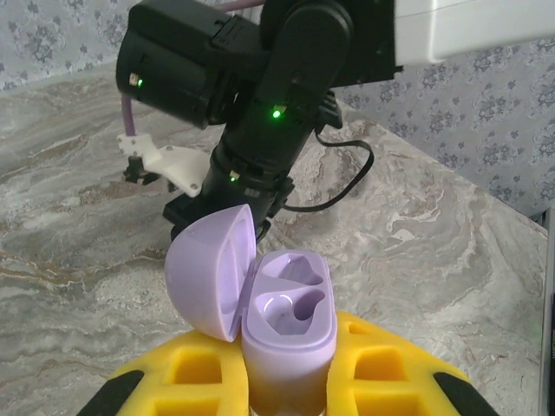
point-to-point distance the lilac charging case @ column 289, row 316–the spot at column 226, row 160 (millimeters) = 175
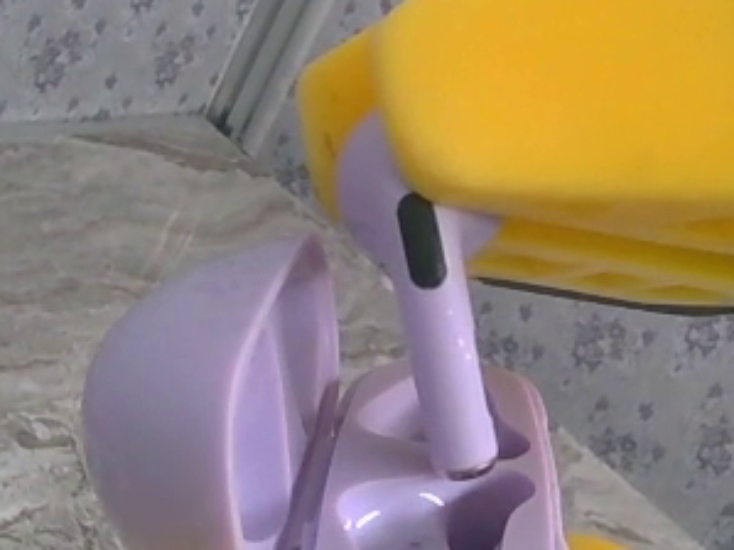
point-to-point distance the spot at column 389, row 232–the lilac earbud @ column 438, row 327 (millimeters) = 9
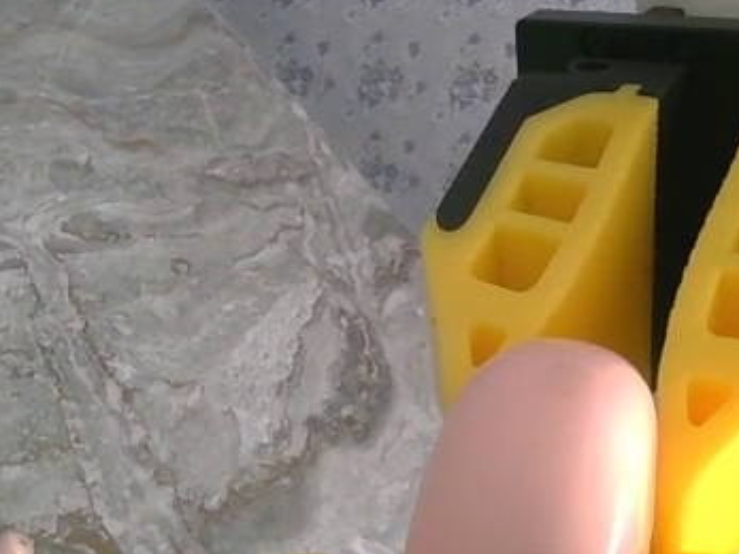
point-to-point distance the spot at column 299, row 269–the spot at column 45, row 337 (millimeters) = 192
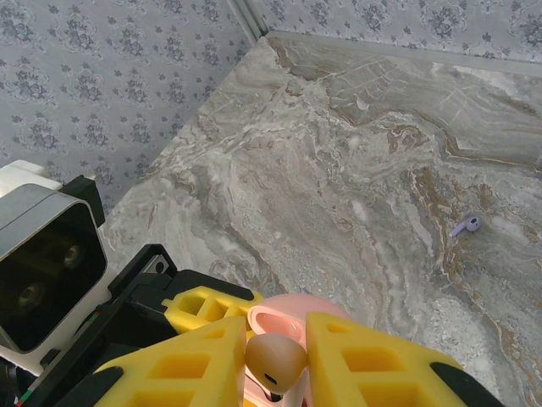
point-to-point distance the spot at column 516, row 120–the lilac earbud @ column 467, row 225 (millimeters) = 150
